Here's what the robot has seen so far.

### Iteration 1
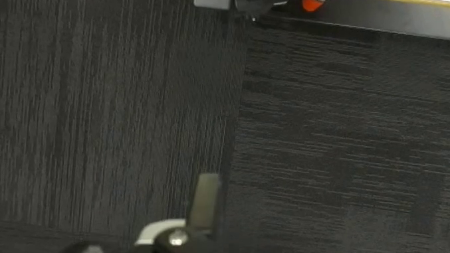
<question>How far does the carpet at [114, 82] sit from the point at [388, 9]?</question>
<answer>65.5 cm</answer>
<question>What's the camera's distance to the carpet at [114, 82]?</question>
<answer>118.5 cm</answer>
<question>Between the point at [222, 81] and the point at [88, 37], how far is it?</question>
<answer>32.9 cm</answer>

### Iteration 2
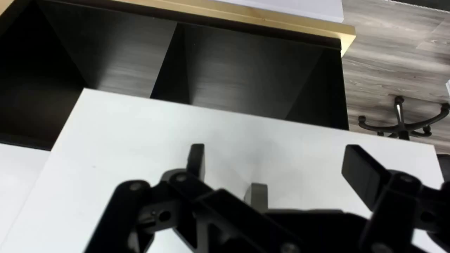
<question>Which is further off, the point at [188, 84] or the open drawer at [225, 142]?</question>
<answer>the point at [188, 84]</answer>
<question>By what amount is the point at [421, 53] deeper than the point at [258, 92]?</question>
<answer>108.2 cm</answer>
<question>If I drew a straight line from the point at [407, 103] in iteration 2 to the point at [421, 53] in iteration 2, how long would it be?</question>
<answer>58.3 cm</answer>

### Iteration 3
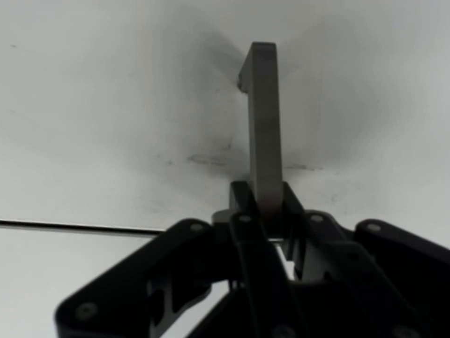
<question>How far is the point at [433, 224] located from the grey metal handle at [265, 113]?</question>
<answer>12.2 cm</answer>
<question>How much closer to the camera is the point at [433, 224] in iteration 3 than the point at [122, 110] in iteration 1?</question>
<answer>98.8 cm</answer>

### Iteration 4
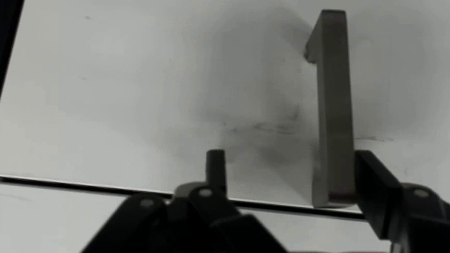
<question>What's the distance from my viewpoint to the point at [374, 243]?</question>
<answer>18.3 cm</answer>
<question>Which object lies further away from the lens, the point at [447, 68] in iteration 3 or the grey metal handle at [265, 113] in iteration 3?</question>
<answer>the point at [447, 68] in iteration 3</answer>
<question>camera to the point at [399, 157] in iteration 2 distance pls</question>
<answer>26.3 cm</answer>
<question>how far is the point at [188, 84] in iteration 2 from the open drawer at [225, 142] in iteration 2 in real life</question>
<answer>61.2 cm</answer>
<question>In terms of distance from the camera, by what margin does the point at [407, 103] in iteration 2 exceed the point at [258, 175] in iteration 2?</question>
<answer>209.4 cm</answer>
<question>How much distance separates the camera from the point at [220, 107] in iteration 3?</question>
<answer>18.9 cm</answer>
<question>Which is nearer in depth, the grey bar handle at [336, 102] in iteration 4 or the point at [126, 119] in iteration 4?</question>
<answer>the grey bar handle at [336, 102] in iteration 4</answer>
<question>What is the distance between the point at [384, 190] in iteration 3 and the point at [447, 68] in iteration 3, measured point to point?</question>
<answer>8.4 cm</answer>
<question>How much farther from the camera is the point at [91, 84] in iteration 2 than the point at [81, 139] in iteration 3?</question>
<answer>73.5 cm</answer>
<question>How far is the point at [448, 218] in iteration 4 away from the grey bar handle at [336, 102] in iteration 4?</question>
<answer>6.3 cm</answer>
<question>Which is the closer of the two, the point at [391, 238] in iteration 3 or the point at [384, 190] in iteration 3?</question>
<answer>the point at [391, 238] in iteration 3</answer>
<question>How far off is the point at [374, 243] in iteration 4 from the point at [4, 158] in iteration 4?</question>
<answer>18.8 cm</answer>
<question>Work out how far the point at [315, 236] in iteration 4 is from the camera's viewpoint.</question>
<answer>18.3 cm</answer>
